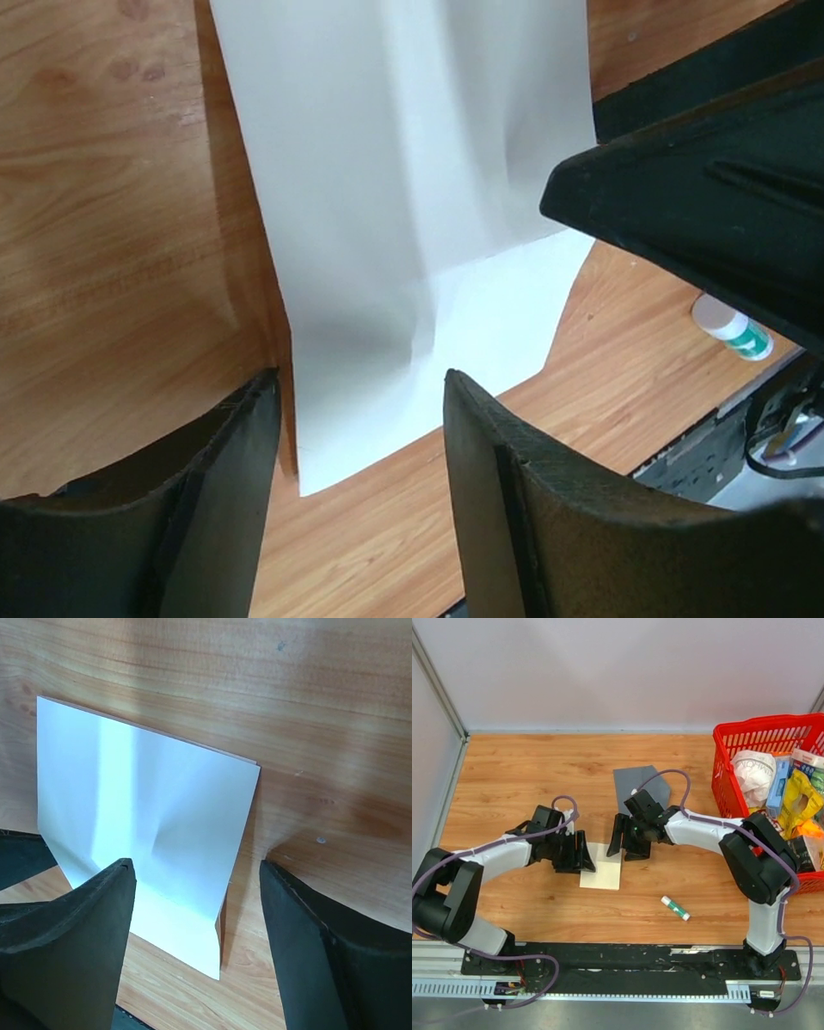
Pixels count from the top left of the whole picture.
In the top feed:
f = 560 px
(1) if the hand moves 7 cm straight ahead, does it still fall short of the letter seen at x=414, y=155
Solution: No.
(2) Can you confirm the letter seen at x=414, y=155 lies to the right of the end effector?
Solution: Yes.
